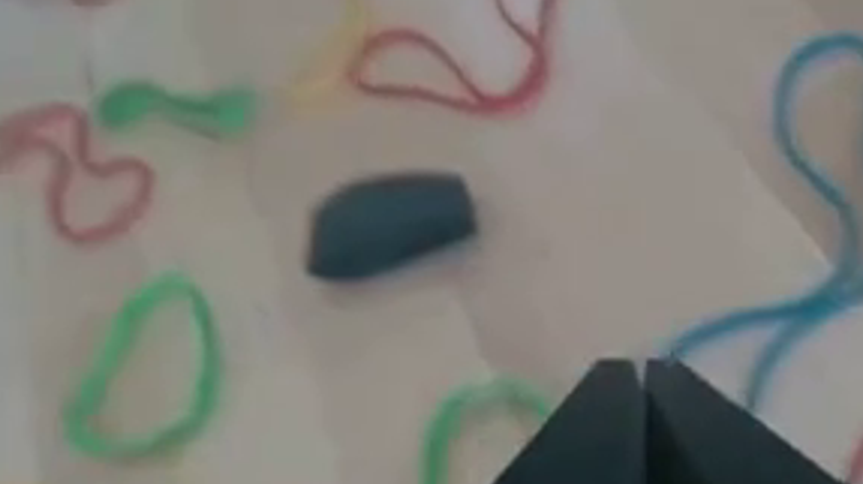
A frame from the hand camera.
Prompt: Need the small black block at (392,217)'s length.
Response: about 5.0 cm

